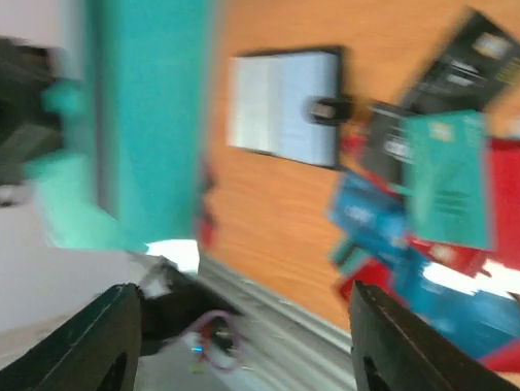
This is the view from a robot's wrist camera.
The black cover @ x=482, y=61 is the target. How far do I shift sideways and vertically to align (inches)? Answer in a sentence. You point straight at the black cover @ x=482, y=61 after moving 5.6 in right and 0.8 in up.
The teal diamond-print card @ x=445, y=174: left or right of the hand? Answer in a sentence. To center on the teal diamond-print card @ x=445, y=174, the arm must translate right.
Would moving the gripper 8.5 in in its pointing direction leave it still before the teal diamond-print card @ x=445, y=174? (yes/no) No
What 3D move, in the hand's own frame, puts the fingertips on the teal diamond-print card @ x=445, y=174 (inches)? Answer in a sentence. The fingertips will meet the teal diamond-print card @ x=445, y=174 after a gripper-frame move of 5.2 in right, 2.0 in down and 6.5 in forward.
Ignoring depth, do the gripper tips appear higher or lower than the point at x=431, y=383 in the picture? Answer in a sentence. In the picture, the gripper tips appear higher than the point at x=431, y=383.
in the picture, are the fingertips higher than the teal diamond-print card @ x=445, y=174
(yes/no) No.
